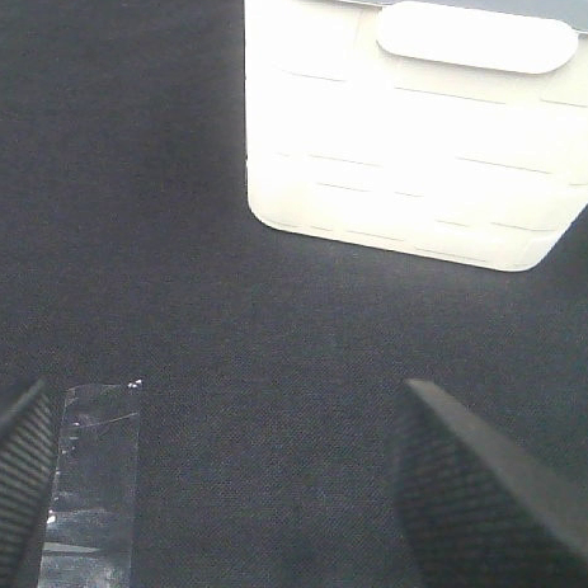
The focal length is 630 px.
The white bin at x=413, y=145: lateral and vertical shift needed to align the TCP? right: 112 millimetres and up: 6 millimetres
Looking at this photo, what's the depth of the white bin at x=413, y=145? 356 millimetres
